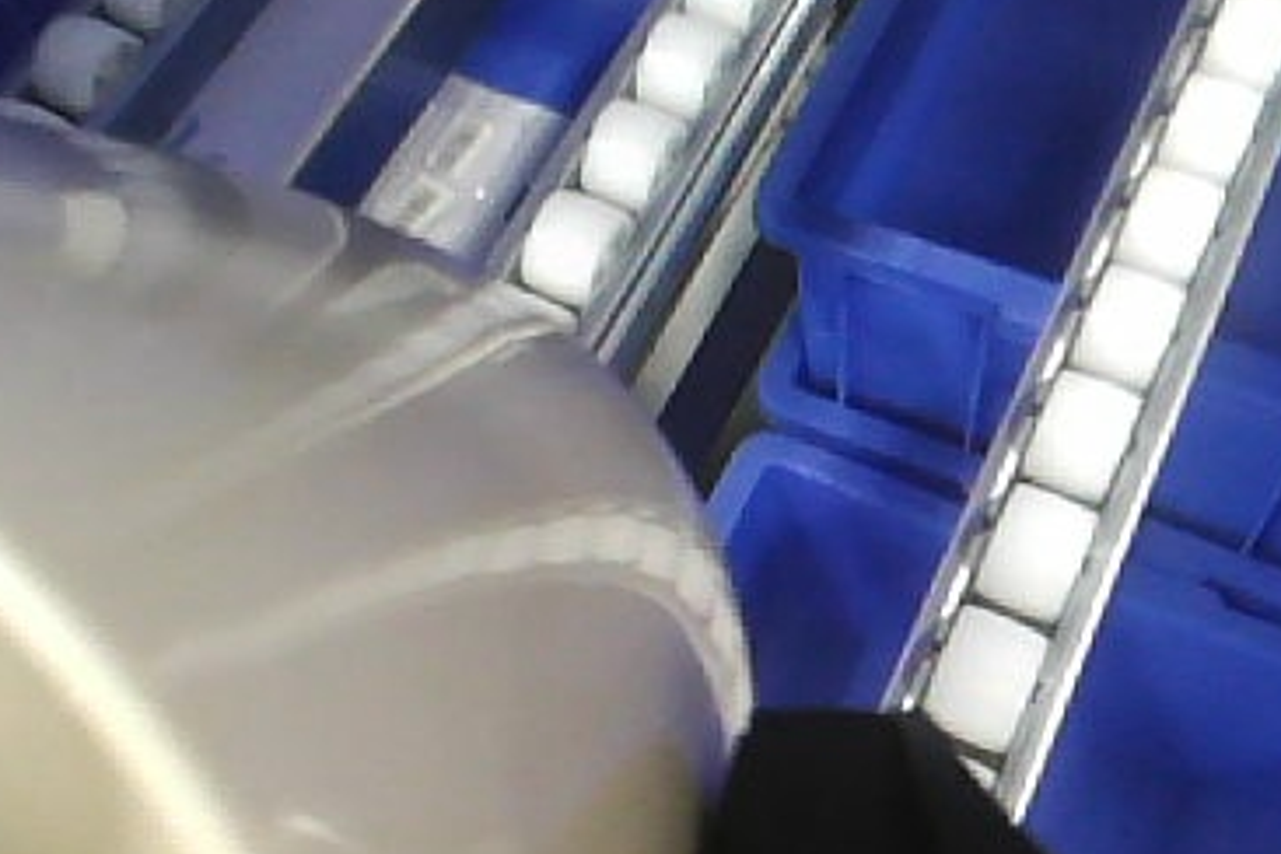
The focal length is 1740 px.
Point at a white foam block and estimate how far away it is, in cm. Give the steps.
Pixel: (992, 652)
Edge pixels: (940, 659), (1026, 697)
Apparent size = √((1026 − 940)² + (697 − 659)²) = 94 px
Actual size ≈ 2.1 cm
Distance from the camera = focal length × actual size ÷ apparent size = 1740 × 2.1 ÷ 94 = 38.9 cm
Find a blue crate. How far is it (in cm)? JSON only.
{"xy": [1258, 789], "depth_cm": 86.2}
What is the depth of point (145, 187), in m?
0.111
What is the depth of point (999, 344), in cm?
73.9
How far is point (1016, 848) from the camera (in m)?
0.095
